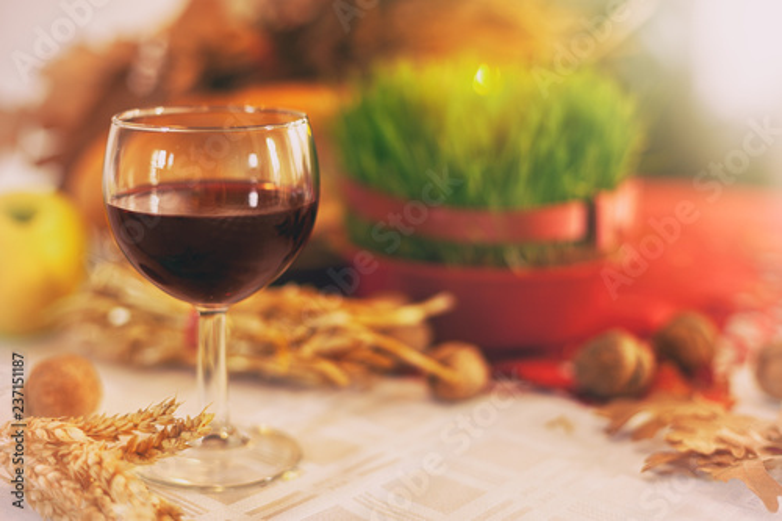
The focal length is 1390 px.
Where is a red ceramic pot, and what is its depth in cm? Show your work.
Pixel: (507, 290)
Edge pixels: (357, 268), (610, 265)
Span in pixels = sqrt((610 - 357)**2 + (268 - 265)**2) = 253 px
True span ~ 12.9 cm
Distance from the camera = focal length * true span / span in pixels = 1390 * 12.9 / 253 = 70.9 cm
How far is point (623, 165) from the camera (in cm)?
73.1
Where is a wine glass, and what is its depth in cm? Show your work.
Pixel: (213, 247)
Edge pixels: (204, 107), (229, 485)
Span in pixels = sqrt((229 - 204)**2 + (485 - 107)**2) = 379 px
True span ~ 15.6 cm
Distance from the camera = focal length * true span / span in pixels = 1390 * 15.6 / 379 = 57.2 cm
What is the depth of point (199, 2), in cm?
88.7
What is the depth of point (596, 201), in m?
0.71
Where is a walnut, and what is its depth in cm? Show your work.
Pixel: (613, 366)
Edge pixels: (574, 371), (654, 362)
Span in pixels = sqrt((654 - 574)**2 + (371 - 362)**2) = 81 px
True span ~ 3.8 cm
Distance from the camera = focal length * true span / span in pixels = 1390 * 3.8 / 81 = 65.2 cm
